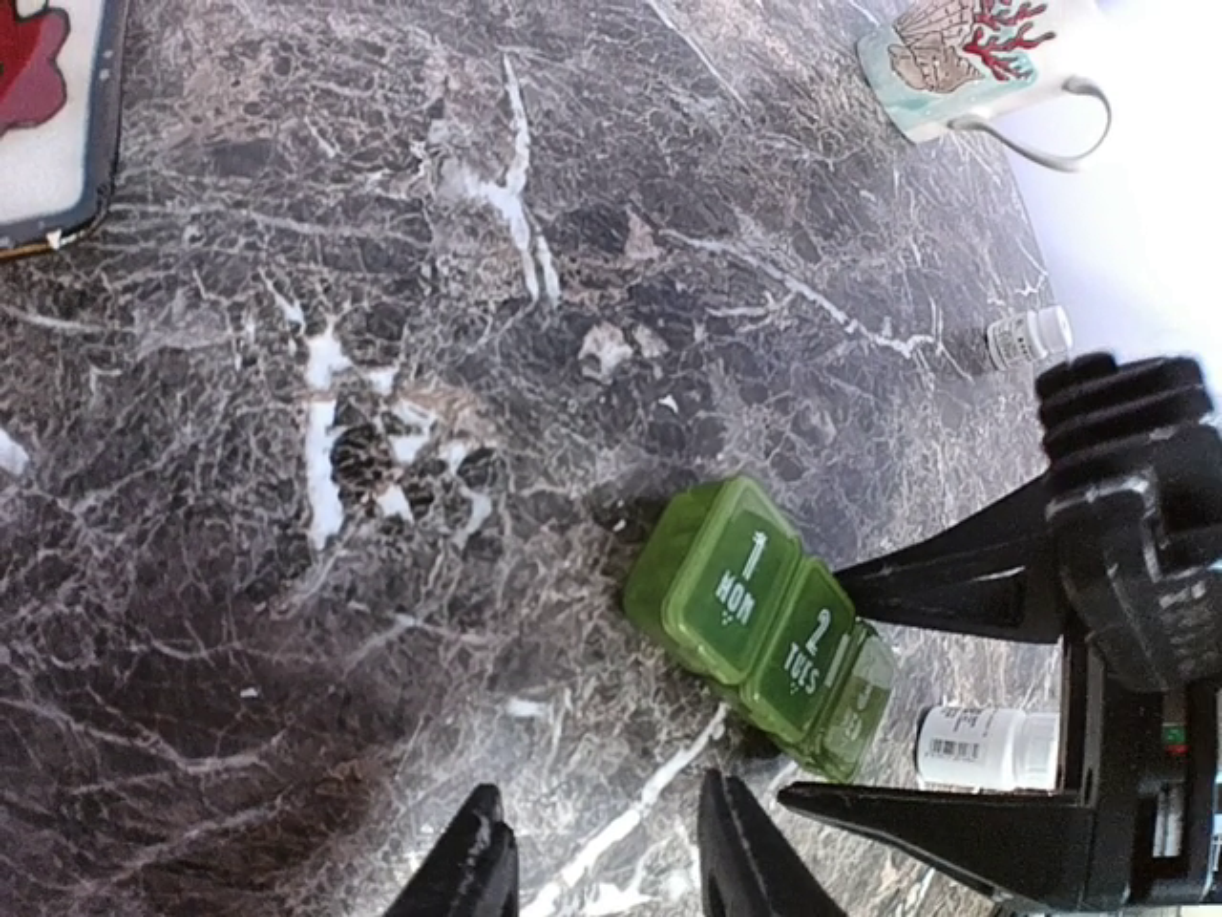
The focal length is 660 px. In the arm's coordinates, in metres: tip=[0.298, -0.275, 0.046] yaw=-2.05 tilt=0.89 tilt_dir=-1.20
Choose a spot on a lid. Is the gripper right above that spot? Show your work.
Lid: pixel (718, 606)
Going straight down, the gripper lands at: (497, 766)
Error right in the image ≈ 0.037 m
Error up in the image ≈ 0.031 m
Image right, in the arm's axes = (cos(yaw), sin(yaw)) = (cos(-2.05), sin(-2.05)) = (-0.461, -0.887)
Image up, in the arm's axes = (-sin(yaw), cos(yaw)) = (0.887, -0.461)
Move = error right * image right + error up * image up = 0.037 * (-0.461, -0.887) + 0.031 * (0.887, -0.461) = (0.010, -0.047) m
Target = tip + move = (0.298, -0.275) + (0.010, -0.047) = (0.308, -0.322) m
Distance to move = sqrt(0.010^2 + (-0.047)^2) = 0.048 m
Lined up (within 0.02 m)? 0.048 >= 0.02, so no
